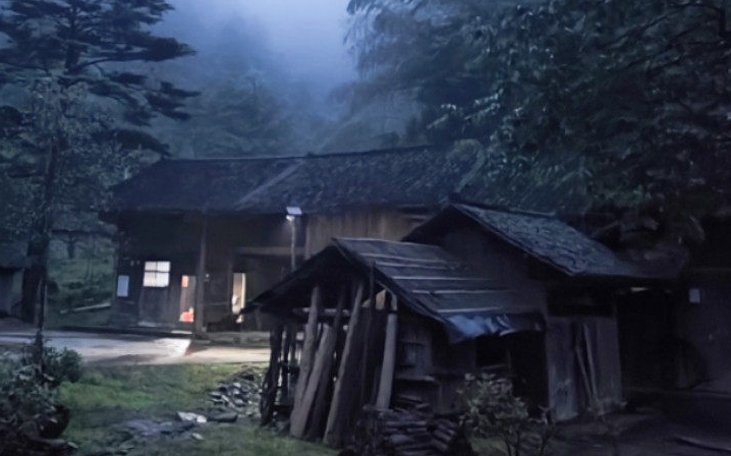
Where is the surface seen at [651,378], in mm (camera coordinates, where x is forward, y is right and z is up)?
(16521, 6116, -3214)

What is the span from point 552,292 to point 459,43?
66.0 feet

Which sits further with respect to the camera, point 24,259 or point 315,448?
point 24,259

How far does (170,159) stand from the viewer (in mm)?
30875

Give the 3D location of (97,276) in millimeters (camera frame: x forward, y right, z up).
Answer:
(35697, -12822, -2311)

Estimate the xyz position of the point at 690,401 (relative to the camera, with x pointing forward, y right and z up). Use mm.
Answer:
(15775, 6634, -3538)

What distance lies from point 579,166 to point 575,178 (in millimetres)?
2750

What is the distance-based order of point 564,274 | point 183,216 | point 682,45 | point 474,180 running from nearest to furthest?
1. point 682,45
2. point 564,274
3. point 474,180
4. point 183,216

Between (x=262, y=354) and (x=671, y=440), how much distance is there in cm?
1077

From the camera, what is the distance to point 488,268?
45.3 ft

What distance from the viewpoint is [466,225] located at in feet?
46.0

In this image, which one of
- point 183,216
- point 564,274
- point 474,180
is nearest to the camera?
point 564,274

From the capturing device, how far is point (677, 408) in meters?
16.0

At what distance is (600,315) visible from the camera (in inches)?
610

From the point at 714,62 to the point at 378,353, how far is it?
640 cm

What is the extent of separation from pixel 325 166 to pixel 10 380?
1754 cm

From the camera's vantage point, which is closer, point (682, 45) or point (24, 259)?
point (682, 45)

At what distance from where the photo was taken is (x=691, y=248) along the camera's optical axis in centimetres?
1589

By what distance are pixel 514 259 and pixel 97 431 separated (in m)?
7.62

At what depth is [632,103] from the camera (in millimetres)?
10637

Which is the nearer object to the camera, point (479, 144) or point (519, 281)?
point (519, 281)

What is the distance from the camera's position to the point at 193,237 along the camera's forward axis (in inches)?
1098

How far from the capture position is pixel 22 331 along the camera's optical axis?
24554mm
